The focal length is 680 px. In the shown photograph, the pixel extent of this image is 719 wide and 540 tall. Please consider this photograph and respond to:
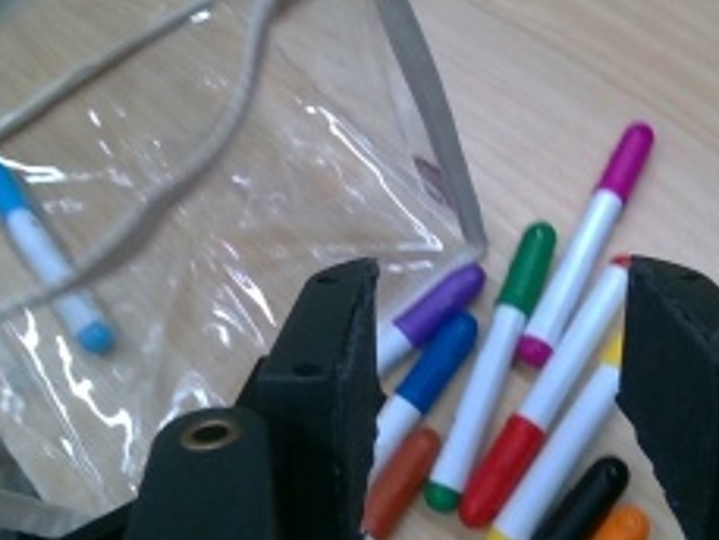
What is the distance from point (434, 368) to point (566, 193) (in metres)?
0.114

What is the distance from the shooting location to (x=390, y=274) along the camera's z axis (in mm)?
326

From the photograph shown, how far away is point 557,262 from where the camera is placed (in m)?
0.313

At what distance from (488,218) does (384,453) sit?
124 millimetres

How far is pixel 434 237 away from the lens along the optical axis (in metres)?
0.331

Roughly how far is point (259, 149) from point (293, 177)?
0.090ft

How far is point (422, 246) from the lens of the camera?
0.329 meters

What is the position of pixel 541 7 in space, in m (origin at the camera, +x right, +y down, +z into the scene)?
(0.106, -0.152, 0.384)

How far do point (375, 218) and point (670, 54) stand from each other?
0.612ft

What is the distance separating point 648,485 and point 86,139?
1.103 feet

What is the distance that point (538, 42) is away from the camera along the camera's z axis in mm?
373

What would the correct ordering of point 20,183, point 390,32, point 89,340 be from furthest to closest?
1. point 20,183
2. point 89,340
3. point 390,32

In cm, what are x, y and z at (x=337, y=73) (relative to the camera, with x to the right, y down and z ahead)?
(-1.1, -11.0, 38.7)

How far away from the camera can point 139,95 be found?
403 millimetres

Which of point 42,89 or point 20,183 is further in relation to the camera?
point 42,89

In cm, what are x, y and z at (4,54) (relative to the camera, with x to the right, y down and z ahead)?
(-21.1, -13.0, 43.7)

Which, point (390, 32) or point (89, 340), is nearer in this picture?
point (390, 32)

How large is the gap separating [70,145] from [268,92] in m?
0.112

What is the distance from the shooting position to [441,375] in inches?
11.31

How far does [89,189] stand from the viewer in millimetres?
380

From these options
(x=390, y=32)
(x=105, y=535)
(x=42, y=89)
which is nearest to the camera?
(x=105, y=535)

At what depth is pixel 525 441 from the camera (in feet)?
0.877

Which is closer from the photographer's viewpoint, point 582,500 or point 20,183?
point 582,500
